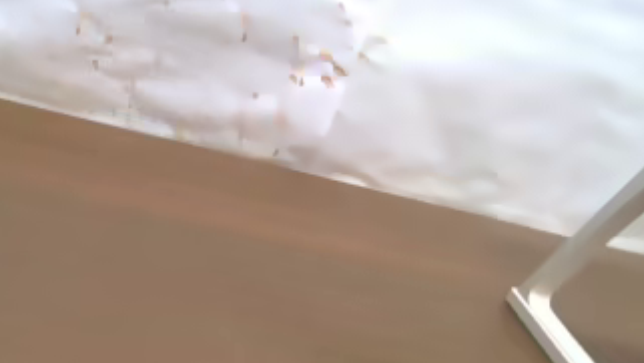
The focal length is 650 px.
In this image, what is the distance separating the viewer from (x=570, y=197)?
0.80 m

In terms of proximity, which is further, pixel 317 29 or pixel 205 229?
pixel 317 29

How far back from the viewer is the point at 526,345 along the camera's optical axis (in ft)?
1.77

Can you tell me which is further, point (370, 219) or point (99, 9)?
point (370, 219)

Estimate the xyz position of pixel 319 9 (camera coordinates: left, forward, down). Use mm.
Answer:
(5, 606, -155)

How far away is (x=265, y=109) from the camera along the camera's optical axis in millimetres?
632

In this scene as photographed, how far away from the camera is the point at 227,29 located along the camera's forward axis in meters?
0.59

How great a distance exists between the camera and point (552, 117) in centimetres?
73.9

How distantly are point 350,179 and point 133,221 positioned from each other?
28.8 cm

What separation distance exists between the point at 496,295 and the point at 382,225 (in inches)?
4.53

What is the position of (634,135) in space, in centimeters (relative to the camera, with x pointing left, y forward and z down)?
(-33.1, 78.4, -4.8)

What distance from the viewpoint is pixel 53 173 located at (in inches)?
18.45

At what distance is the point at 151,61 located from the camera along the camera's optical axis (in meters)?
0.57

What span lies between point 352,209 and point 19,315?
364mm

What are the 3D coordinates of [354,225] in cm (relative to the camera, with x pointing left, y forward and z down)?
(-2.6, 60.5, 4.0)

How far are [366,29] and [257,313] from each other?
1.035 ft

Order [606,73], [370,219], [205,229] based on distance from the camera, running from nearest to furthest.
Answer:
1. [205,229]
2. [370,219]
3. [606,73]

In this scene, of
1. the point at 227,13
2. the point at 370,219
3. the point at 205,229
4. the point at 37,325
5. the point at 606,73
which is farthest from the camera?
the point at 606,73

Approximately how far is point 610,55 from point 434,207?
228 mm

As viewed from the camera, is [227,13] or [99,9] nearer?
[99,9]

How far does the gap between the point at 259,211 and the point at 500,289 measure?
0.23 metres

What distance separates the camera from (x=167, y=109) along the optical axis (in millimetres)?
600

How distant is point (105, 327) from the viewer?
1.150 ft
